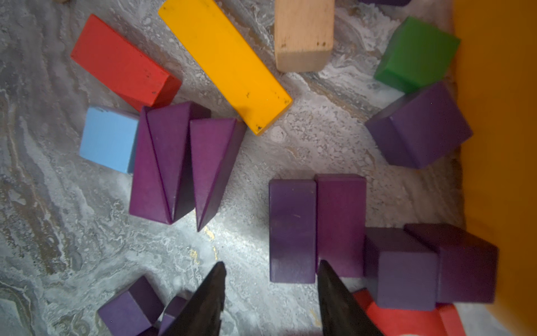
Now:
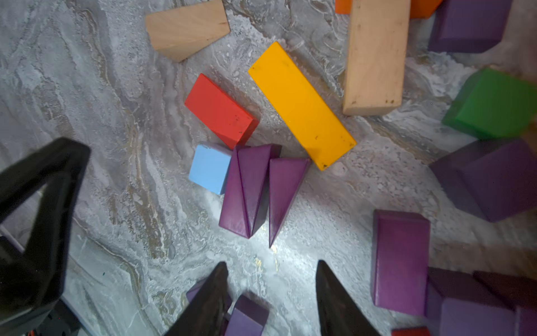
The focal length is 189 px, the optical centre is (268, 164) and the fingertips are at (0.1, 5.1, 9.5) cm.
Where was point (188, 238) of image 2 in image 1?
[100, 240]
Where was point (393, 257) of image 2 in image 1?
[334, 222]
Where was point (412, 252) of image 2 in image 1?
[351, 213]
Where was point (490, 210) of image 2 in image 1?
[418, 157]
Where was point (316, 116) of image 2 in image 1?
[246, 68]
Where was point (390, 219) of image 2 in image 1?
[328, 180]
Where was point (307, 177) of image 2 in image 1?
[243, 146]
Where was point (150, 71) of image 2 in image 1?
[19, 15]
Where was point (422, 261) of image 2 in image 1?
[360, 221]
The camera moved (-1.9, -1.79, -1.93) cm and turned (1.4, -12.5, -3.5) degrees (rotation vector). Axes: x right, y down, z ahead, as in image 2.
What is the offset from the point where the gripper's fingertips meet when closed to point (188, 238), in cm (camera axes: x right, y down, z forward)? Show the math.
Match in image 1: (100, 240)
Lens distortion: small
Corrected for the turn = (100, 240) rotated by (-1.4, 12.5, 3.5) degrees = (158, 226)
Parallax in x = 158 − 188 = -30 px
Pixels from centre = 158 − 268 = -110 px
Depth = (focal length × move right − pixels from centre × move ahead) ÷ parallax = (189 × (-1.9) − (-110) × (-1.93)) ÷ (-30) = (-359.1 − 212.3) ÷ (-30) = -571.4 ÷ (-30) = 19.0 cm
Right of the camera ≈ -8.0 cm
Down from the camera ≈ 6.9 cm
From the fingertips = (right, down, depth) − fingertips = (-8.0, 6.9, 19.0) − (0.1, 5.1, 9.5) = (-8.1, 1.8, 9.5) cm
Would the fingertips close on that exact spot? no
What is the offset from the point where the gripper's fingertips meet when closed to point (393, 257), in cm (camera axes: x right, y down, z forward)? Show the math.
Match in image 1: (334, 222)
Lens distortion: small, but non-square pixels can throw off triangulation
Depth by eye ≈ 12.2 cm
Right of the camera ≈ 8.1 cm
Down from the camera ≈ 5.6 cm
From the fingertips = (right, down, depth) − fingertips = (8.1, 5.6, 12.2) − (0.1, 5.1, 9.5) = (8.0, 0.5, 2.7) cm
Would the fingertips close on that exact spot? no
